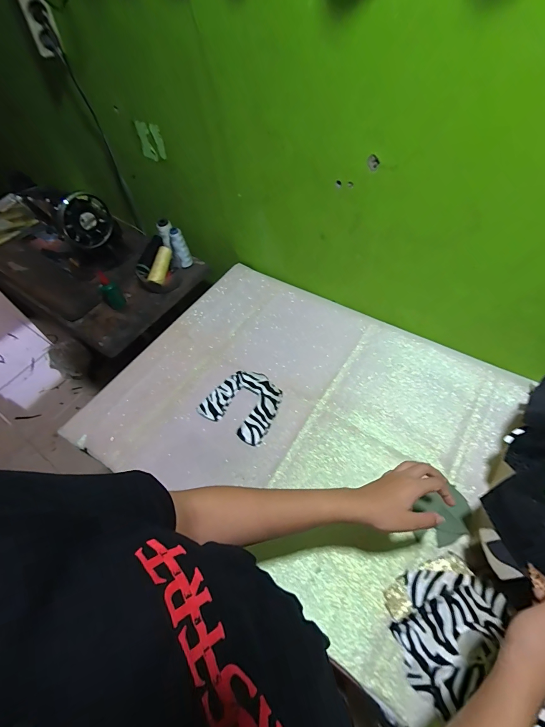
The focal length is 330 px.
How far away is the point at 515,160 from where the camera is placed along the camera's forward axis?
0.46 meters

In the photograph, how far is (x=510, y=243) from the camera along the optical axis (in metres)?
0.54

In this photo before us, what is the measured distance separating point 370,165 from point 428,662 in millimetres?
730

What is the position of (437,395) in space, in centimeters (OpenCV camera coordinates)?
(33.2, 6.4, 66.8)

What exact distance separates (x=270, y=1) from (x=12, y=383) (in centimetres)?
191.1

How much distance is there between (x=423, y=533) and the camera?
52.8cm

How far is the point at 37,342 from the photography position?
1.76m

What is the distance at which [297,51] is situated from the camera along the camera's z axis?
51.6cm

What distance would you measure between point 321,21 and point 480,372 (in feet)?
2.10

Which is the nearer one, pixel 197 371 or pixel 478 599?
pixel 478 599

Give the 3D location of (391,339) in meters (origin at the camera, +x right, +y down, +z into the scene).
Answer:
(0.270, -0.055, 0.751)

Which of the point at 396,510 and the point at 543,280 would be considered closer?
the point at 396,510

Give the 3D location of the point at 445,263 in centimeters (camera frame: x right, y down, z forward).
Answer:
(32.8, -19.0, 62.6)

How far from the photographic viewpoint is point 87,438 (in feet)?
2.25

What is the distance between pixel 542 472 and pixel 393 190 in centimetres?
49.2

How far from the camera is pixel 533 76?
39.1 centimetres

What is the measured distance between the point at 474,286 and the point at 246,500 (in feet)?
1.85

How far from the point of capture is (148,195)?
931mm

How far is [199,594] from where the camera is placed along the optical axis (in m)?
0.21

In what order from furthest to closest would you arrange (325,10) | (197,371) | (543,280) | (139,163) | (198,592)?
(139,163) → (197,371) → (543,280) → (325,10) → (198,592)

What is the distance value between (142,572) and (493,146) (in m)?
0.64

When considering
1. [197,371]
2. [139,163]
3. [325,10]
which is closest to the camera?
[325,10]

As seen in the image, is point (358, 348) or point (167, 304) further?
point (167, 304)
